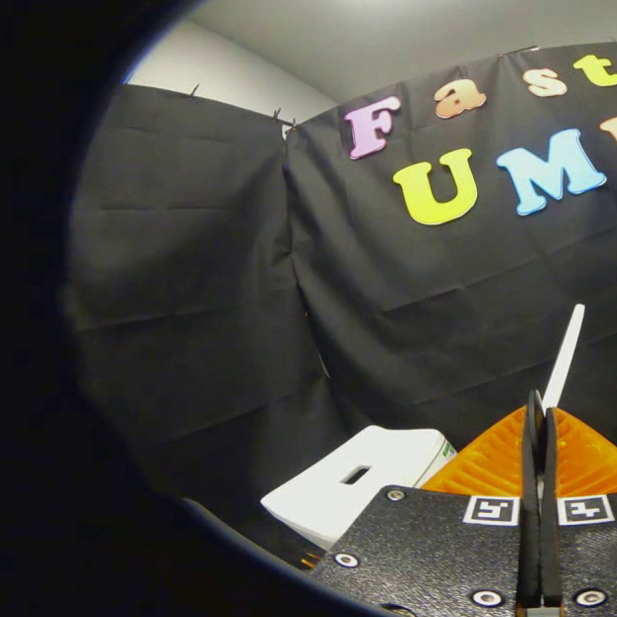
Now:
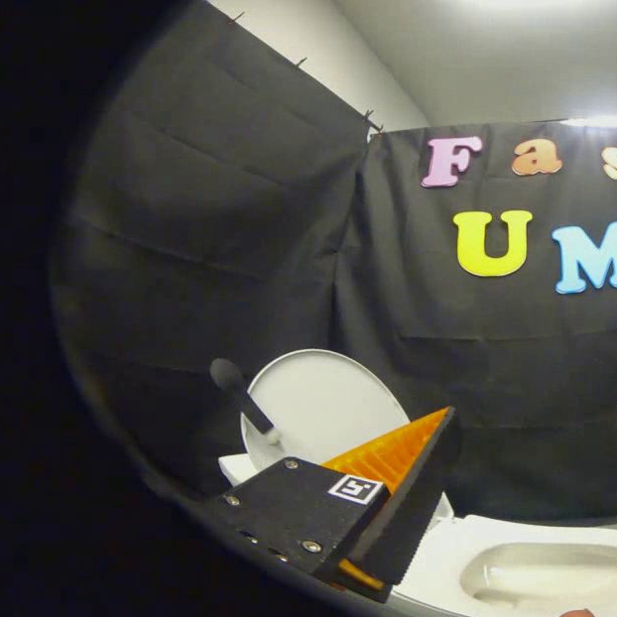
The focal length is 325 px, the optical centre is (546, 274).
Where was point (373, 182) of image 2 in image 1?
[302, 172]
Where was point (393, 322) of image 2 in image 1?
[370, 298]
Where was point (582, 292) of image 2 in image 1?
[544, 207]
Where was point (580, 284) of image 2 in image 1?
[540, 200]
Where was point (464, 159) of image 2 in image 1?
[386, 120]
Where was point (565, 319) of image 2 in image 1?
[537, 240]
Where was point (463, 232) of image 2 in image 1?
[407, 188]
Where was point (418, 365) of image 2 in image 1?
[411, 332]
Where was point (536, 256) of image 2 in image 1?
[487, 187]
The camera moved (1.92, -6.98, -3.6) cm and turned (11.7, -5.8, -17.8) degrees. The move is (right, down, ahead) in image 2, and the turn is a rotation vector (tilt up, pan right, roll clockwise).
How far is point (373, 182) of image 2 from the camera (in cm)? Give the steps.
In image 1: (302, 172)
Lens distortion: too large to triangulate
Depth by eye: about 114.5 cm
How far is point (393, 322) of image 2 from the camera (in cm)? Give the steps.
In image 1: (370, 298)
Lens distortion: too large to triangulate
Depth by eye: about 97.4 cm
